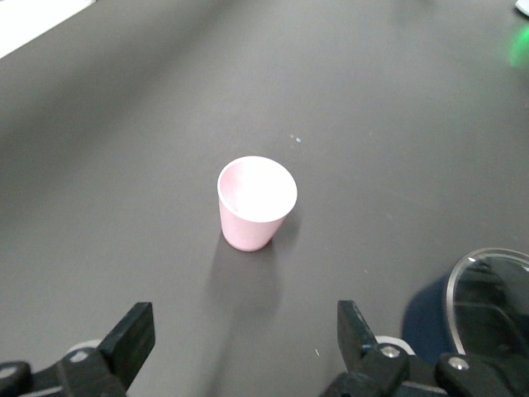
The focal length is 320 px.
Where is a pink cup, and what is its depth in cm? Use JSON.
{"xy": [258, 190], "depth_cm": 34.4}
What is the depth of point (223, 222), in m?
0.325
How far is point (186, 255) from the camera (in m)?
0.334
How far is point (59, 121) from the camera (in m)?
0.403
